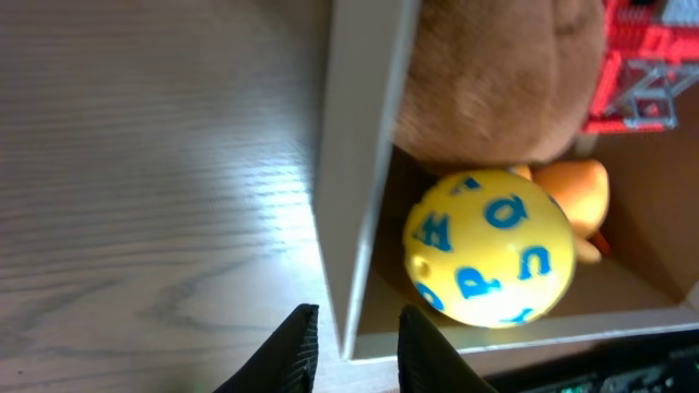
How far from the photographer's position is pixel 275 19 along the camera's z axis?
16.2 cm

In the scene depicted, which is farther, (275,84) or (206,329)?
(206,329)

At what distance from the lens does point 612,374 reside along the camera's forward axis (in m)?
0.356

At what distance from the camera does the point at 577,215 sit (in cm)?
19.0

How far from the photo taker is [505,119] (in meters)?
0.117

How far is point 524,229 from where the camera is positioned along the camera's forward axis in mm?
120

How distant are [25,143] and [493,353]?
37.3 cm

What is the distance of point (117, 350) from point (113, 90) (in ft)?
0.578

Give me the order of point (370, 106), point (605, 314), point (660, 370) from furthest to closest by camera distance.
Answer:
point (660, 370) > point (605, 314) > point (370, 106)

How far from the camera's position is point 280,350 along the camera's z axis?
69 mm

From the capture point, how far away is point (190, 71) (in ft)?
0.540

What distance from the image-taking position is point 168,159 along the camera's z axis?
0.599 ft

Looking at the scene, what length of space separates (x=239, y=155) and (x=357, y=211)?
0.107m

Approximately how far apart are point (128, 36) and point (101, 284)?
0.144m

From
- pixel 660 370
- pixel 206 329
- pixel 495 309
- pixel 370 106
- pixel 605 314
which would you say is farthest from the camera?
pixel 660 370

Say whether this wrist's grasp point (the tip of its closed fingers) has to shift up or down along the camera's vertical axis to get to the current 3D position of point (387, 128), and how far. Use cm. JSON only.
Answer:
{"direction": "up", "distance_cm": 5.1}

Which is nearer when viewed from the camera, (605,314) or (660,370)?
(605,314)

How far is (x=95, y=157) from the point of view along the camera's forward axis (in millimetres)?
174

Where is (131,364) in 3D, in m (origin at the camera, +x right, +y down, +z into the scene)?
(-0.154, 0.116, 0.244)

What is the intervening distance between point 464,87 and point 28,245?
230 mm

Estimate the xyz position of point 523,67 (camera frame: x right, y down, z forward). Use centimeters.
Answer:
(5.2, -4.0, 10.8)

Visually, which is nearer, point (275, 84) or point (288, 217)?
point (275, 84)

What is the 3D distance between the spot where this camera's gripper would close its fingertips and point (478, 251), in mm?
52

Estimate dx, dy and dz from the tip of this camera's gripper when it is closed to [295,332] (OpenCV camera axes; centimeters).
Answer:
(-1.2, -0.4, -1.8)

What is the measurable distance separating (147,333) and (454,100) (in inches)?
9.45

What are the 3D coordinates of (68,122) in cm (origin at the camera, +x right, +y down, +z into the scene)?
(-13.3, -3.5, 16.4)

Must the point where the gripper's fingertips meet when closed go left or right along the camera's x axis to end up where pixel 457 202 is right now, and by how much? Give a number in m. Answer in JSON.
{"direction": "right", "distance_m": 0.038}
